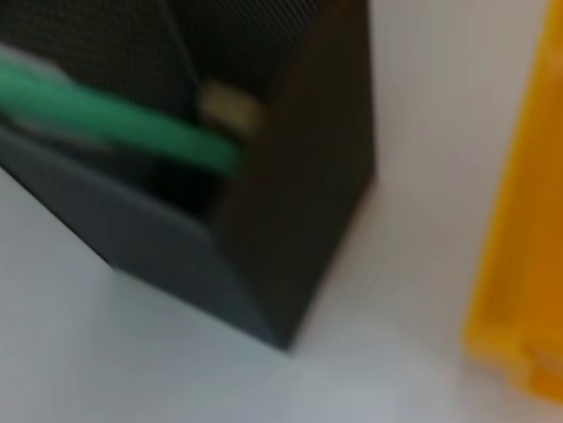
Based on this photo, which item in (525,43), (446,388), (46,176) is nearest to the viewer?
(46,176)

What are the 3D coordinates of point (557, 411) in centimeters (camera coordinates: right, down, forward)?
(8.8, 6.4, 22.3)

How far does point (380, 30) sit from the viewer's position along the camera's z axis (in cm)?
29.7

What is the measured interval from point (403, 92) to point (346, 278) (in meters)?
0.08

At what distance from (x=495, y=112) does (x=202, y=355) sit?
142mm

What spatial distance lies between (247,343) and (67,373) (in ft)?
0.21

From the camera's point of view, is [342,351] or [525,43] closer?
[342,351]

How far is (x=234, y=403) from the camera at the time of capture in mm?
241

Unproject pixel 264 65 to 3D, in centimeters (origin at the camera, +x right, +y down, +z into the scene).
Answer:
(-0.5, -4.6, 23.0)

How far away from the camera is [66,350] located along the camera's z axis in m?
0.26

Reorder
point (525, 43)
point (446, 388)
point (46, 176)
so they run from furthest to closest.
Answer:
point (525, 43) > point (446, 388) > point (46, 176)

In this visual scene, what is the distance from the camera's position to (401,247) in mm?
255

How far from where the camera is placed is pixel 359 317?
0.25 m

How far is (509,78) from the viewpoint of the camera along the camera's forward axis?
0.28 m

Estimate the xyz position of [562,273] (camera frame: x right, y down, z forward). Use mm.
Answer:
(96, 21, 239)

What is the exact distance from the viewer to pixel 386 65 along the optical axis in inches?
11.38

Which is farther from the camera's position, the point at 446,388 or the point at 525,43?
the point at 525,43

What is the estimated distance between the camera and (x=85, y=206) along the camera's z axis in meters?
0.18

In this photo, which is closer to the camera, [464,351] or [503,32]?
[464,351]

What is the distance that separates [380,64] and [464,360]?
12.4 cm

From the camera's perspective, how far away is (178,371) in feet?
0.82

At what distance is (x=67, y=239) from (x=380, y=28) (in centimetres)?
15.0

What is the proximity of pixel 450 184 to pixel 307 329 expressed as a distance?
75mm
